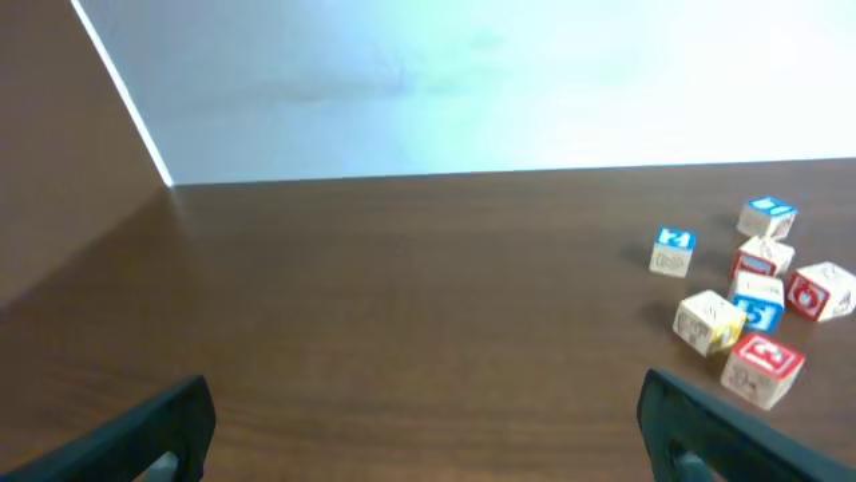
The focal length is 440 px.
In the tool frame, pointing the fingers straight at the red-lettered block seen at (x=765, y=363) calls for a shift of 21 centimeters to the right and 12 centimeters down.
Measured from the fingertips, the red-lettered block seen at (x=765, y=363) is 28 centimeters away.
